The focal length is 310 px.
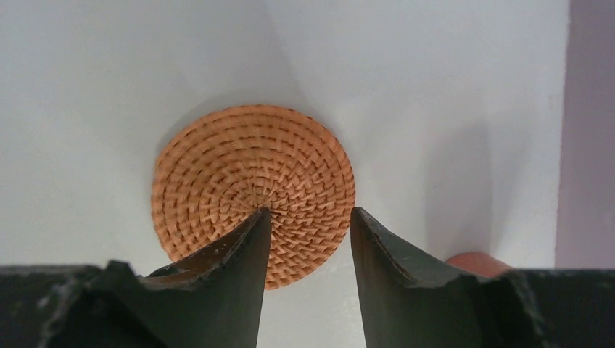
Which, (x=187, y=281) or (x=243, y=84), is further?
(x=243, y=84)

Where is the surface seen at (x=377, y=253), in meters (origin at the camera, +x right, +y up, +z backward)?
(0.019, -0.023, -0.089)

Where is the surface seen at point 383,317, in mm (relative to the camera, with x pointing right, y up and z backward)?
(19, -37, -80)

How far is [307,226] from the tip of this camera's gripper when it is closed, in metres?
0.014

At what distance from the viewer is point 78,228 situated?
140mm

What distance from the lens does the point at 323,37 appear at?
13.6 centimetres

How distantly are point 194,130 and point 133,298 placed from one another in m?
0.102

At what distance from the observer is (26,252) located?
138 mm

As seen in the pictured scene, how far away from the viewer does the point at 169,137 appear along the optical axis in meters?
0.135

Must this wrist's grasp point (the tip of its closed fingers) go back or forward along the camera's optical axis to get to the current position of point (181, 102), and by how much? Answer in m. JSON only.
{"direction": "back", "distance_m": 0.018}

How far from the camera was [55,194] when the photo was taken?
0.132 metres

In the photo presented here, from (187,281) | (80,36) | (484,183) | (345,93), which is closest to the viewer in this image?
(187,281)

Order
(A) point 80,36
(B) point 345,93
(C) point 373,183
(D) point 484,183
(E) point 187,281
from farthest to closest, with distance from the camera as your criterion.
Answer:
(D) point 484,183 → (C) point 373,183 → (B) point 345,93 → (A) point 80,36 → (E) point 187,281

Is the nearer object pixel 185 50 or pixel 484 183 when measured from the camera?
pixel 185 50

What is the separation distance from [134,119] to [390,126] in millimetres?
118

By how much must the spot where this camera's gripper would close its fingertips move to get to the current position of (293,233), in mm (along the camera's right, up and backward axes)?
(-8, -12, -11)

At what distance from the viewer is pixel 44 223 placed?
0.445ft

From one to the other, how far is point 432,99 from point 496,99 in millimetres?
40

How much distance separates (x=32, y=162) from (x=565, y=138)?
0.282m

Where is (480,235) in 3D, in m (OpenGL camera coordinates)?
(0.114, -0.041, -0.207)

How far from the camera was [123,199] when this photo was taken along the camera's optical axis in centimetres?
14.0

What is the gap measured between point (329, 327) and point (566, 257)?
0.637 ft

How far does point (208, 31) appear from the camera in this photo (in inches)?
4.88

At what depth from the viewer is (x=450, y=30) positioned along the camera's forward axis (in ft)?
0.488

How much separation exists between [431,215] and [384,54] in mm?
101

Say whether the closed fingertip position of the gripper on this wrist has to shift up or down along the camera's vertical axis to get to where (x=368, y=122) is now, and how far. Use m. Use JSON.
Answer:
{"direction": "up", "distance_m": 0.044}
